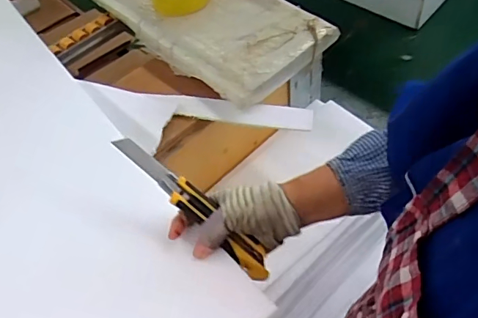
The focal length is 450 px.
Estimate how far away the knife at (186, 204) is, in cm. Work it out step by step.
Edge pixels: (123, 138), (269, 274)
Real size parallel to the image plane: about 21.3 cm
Size in pixels = sqrt((269 - 123)^2 + (274 - 138)^2) = 200 px
Distance from the camera = focal length * real size / size in pixels = 450 * 21.3 / 200 = 47.9 cm
